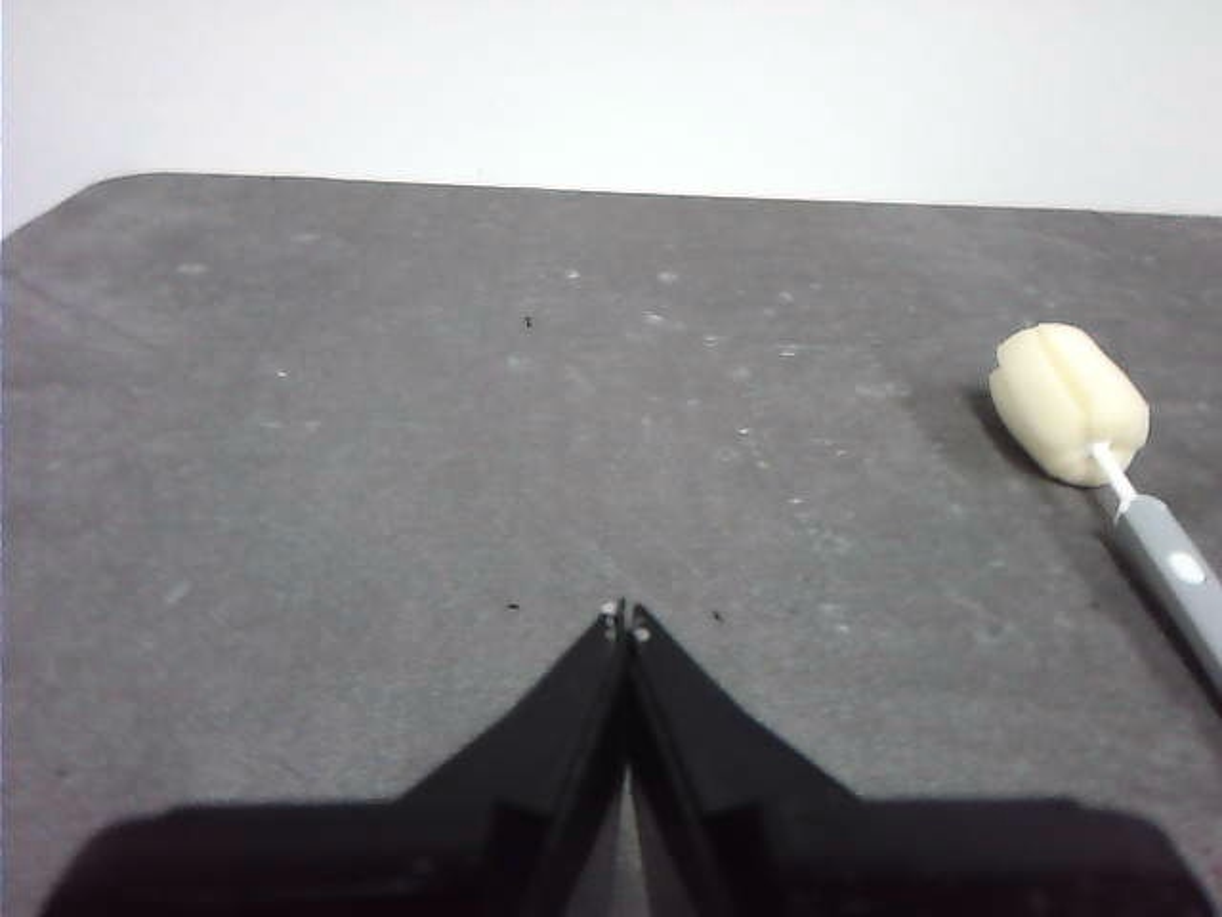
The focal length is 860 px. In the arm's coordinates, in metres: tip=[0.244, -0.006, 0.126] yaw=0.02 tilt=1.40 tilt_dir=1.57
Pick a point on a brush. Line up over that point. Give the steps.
Brush: at (1127, 495)
Going straight down, the gripper lands: below the image
Gap right in the image ~ 0.212 m
Gap up in the image ~ 0.208 m
Image right, in the arm's axes = (cos(yaw), sin(yaw)) = (cos(0.02), sin(0.02)) = (1.000, 0.020)
Image up, in the arm's axes = (-sin(yaw), cos(yaw)) = (-0.020, 1.000)
Move = gap right * image right + gap up * image up = 0.212 * (1.000, 0.020) + 0.208 * (-0.020, 1.000) = (0.208, 0.212) m
Target = tip + move = (0.244, -0.006) + (0.208, 0.212) = (0.452, 0.206) m
Length of the move = sqrt(0.208**2 + 0.212**2) = 0.297 m
Lined up already (within 0.02 m)? 0.297 >= 0.02, so no
